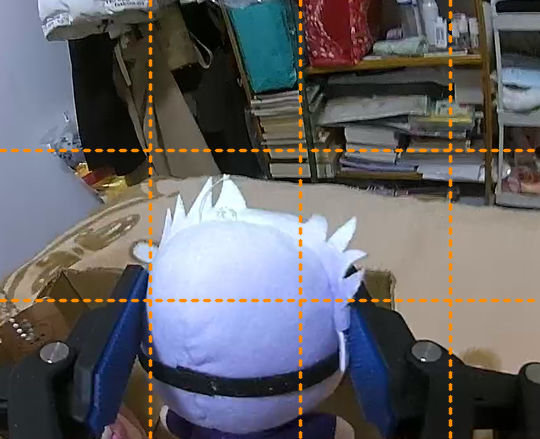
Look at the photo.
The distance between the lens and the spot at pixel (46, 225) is 1237 mm.
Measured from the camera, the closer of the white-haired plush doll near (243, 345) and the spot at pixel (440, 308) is the white-haired plush doll near (243, 345).
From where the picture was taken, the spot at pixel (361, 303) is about 102 mm away.
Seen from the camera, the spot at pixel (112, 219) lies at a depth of 596 mm.
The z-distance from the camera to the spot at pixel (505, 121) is 815 mm.
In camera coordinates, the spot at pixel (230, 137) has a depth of 1267 mm.
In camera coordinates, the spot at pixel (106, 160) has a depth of 1154 mm.
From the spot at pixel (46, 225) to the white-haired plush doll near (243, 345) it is 1376 mm.
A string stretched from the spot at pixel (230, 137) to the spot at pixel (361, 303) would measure 1209 mm.
